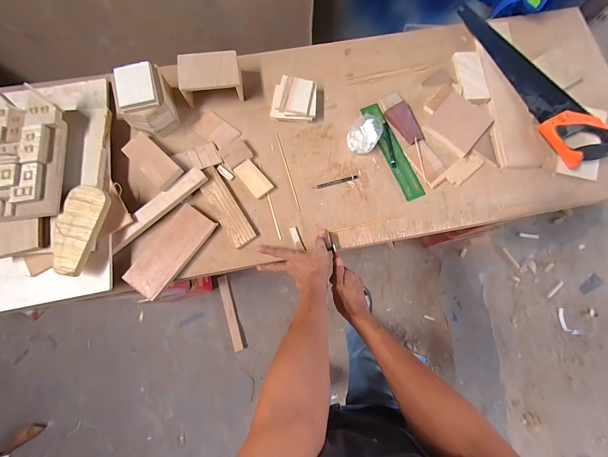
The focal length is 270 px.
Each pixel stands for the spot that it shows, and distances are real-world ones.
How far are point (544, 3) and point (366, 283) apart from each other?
1.112 metres

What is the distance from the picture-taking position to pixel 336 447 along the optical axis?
0.311 m

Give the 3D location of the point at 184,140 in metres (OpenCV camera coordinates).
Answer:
(-0.275, -0.201, 0.611)

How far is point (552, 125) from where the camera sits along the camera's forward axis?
605 mm

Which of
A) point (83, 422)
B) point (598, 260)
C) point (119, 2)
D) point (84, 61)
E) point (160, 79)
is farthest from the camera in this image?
point (598, 260)

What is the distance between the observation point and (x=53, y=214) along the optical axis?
1.647ft

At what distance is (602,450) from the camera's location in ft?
3.727

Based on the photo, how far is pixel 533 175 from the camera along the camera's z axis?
618 mm

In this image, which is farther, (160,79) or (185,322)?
(185,322)

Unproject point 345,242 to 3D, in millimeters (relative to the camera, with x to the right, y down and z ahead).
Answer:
(91, 30, 581)

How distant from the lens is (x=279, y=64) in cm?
65.7

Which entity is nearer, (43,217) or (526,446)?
(43,217)

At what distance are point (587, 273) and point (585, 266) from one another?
1.26 inches

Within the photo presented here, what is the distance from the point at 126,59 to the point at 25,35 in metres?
0.293

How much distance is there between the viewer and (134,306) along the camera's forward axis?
1260mm

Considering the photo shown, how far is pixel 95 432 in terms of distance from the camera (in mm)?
1108

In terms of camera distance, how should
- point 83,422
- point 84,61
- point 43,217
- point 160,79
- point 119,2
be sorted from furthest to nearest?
point 83,422, point 84,61, point 119,2, point 160,79, point 43,217

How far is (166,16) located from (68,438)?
1646 mm

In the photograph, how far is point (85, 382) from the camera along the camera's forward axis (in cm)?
115.4

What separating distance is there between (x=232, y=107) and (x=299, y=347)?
0.552 meters

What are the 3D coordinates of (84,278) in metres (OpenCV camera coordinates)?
(-0.420, 0.095, 0.509)

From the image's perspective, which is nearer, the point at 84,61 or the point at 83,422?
the point at 84,61

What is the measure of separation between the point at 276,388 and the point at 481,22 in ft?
3.044
